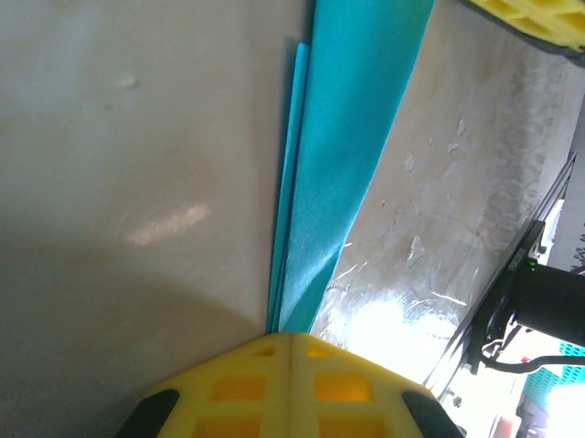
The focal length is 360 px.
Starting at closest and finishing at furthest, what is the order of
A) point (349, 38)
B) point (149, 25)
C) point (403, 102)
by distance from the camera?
1. point (149, 25)
2. point (349, 38)
3. point (403, 102)

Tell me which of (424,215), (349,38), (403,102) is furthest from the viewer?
(424,215)

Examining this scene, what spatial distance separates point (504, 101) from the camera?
19.2 cm

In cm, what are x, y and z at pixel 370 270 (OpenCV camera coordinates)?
(2.9, 1.7, 12.3)

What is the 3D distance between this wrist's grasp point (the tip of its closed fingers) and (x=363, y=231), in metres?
0.043

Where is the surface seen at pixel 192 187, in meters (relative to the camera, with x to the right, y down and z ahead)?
(-0.016, -0.006, 0.063)

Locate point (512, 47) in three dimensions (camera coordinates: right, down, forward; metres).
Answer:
(0.114, -0.088, 0.179)

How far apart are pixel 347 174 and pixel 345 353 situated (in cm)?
4.4

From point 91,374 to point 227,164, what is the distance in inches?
1.66

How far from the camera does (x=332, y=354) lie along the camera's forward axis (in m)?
0.079

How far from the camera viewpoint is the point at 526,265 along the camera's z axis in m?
0.336

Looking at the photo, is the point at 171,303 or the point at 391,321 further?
the point at 391,321

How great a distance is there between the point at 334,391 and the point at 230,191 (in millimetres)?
45

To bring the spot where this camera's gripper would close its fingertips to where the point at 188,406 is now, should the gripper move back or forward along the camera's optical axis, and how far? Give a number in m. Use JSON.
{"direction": "back", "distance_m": 0.034}

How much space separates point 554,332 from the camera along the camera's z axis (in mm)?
311

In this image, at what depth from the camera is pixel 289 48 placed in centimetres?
7.1

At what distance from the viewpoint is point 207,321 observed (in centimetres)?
7.4

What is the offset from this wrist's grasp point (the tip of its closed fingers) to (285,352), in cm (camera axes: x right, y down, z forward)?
(-0.1, -0.5, -1.4)

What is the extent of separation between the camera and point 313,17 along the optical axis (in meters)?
0.074

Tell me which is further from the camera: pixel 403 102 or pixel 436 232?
pixel 436 232

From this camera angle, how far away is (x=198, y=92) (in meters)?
0.059

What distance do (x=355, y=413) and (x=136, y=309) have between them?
40 mm

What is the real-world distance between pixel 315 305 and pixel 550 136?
35.1 cm

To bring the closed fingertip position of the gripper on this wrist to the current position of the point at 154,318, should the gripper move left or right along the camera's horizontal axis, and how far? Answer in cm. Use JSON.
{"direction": "left", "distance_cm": 2.4}

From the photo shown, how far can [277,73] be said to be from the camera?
7.1cm

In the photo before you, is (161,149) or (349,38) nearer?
(161,149)

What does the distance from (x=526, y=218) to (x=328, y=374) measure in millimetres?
354
